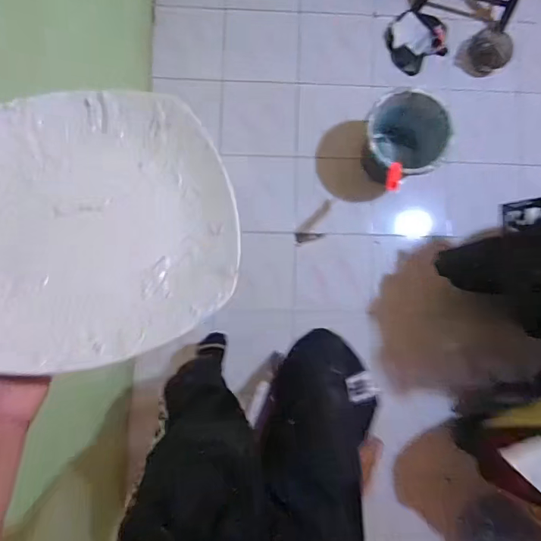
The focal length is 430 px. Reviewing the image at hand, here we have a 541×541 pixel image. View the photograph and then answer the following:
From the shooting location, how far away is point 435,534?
1.576 metres

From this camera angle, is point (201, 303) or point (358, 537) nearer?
point (201, 303)

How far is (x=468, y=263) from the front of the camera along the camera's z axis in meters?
1.536

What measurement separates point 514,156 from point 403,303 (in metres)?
0.671

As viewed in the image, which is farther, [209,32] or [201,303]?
[209,32]

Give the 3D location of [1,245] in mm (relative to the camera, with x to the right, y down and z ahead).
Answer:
(-210, -21, 349)

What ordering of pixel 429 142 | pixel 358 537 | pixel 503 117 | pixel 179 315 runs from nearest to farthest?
pixel 179 315 → pixel 358 537 → pixel 429 142 → pixel 503 117

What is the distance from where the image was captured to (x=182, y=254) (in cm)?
37.5

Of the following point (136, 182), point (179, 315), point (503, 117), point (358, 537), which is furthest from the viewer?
point (503, 117)

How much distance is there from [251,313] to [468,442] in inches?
36.08

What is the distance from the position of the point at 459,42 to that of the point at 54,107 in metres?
1.684

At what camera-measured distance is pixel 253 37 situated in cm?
162.9

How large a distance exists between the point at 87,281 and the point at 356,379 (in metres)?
0.514

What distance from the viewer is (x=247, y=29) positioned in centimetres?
162.2

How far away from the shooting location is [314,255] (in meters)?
1.626

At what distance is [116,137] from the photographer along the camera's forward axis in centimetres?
39.0

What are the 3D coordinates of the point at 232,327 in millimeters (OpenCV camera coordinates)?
(-145, 217, 1695)

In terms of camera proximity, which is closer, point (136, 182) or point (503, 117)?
point (136, 182)

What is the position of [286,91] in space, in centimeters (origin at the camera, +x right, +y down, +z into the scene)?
(6.0, -68.5, 159.6)

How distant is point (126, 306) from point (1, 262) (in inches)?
3.91

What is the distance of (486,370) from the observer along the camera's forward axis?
1516 millimetres

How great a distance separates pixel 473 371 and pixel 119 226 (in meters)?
1.515

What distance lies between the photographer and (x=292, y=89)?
1593mm
